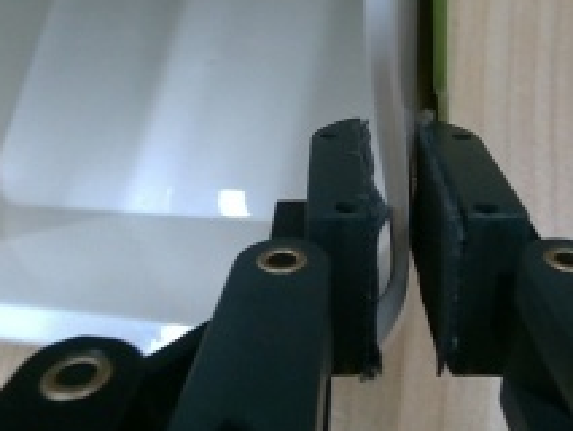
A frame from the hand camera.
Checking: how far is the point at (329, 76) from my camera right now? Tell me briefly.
The point at (329, 76) is at a depth of 18.2 cm.
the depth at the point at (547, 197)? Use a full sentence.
In camera coordinates, the point at (547, 197) has a depth of 14.8 cm.
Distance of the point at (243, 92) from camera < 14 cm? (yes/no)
no
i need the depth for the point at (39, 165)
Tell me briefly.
The depth at the point at (39, 165) is 20.0 cm.
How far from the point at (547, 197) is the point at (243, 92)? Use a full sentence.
The real-world distance between the point at (243, 92) and the point at (547, 197) is approximately 9.8 cm.
